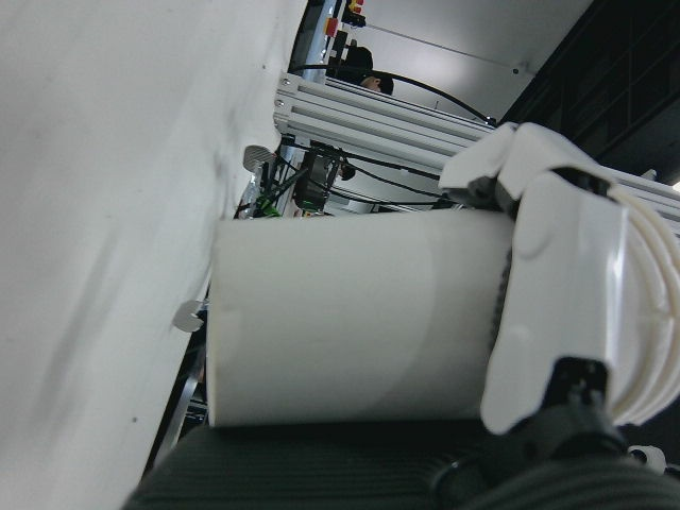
(1) Give me the depth of the white cup at pixel column 351, row 319. (in centimeters) Answer in JSON.
Solution: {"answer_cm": 10.1}
(2) Can you tell me whether the spot at column 84, row 275 or the spot at column 427, row 438 is closer to the camera? Answer in JSON.
Solution: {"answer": "spot at column 427, row 438"}
(3) What is the distance between the camera and the spot at column 645, row 488 in centimeters? Answer in JSON.
Solution: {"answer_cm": 6.4}
(4) How far is the spot at column 104, row 428 from where the picture was taken in centimeters? Answer in JSON.
Solution: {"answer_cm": 29.6}
(5) Tell me the distance from the viewpoint to the spot at column 446, row 404. (in centimeters) Answer in JSON.
Solution: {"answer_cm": 10.4}
(6) Please compute the straight-line distance between the spot at column 414, row 421 and the white cup at pixel column 351, row 319. (in centimeters) Answer in JSON.
Solution: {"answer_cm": 2.7}
(7) Order the spot at column 414, row 421 and the spot at column 560, row 421 by distance to the camera: which is closest? Answer in JSON.
Solution: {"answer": "spot at column 560, row 421"}
